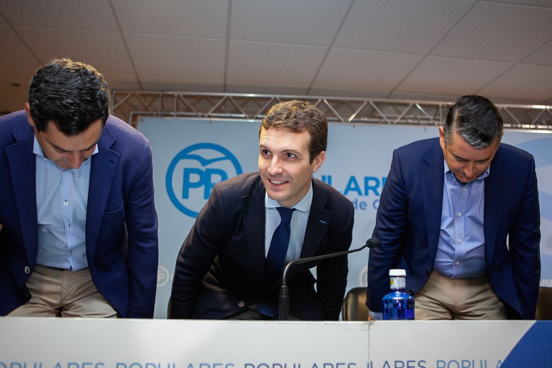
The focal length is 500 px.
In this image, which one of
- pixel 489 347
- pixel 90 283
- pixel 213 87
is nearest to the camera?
pixel 489 347

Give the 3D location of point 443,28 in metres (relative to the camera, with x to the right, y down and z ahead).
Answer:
(1.32, -1.22, 3.95)

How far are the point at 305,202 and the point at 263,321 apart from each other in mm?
785

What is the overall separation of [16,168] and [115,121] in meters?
0.39

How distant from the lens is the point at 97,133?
1582 millimetres

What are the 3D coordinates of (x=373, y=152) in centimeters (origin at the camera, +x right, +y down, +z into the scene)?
(92, -29, 472)

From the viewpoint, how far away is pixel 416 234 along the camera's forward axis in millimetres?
2076

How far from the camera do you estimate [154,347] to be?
1.20 meters

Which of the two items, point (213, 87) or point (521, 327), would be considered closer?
point (521, 327)

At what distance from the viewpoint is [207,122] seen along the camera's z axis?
468cm

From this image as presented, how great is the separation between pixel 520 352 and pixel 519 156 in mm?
1045

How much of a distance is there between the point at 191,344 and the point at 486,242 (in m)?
1.33

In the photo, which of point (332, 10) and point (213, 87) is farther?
point (213, 87)

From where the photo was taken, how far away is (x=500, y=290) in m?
2.01

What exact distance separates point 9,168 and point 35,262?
0.37 meters

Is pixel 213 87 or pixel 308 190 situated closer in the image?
pixel 308 190

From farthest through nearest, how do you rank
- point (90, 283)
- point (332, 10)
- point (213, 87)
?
1. point (213, 87)
2. point (332, 10)
3. point (90, 283)

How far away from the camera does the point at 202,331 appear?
1.22 metres

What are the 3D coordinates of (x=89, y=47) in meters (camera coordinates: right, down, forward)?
(-1.62, -1.18, 4.36)

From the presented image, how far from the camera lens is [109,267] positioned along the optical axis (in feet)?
5.97

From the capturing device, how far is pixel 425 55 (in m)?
4.42

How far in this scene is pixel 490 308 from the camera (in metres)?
2.05

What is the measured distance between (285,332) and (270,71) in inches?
152
